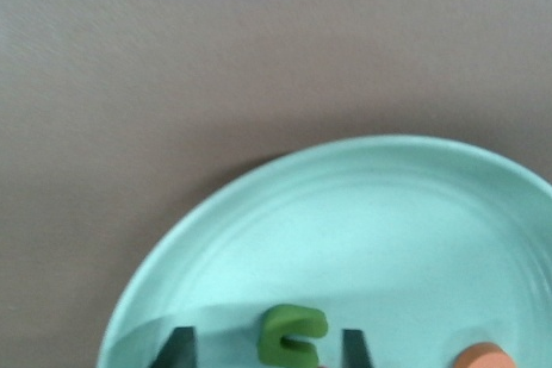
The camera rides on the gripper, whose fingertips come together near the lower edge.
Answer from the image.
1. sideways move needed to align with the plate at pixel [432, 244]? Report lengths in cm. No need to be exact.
6 cm right, approximately.
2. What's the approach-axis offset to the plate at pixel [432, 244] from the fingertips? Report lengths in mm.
Looks like 20 mm.
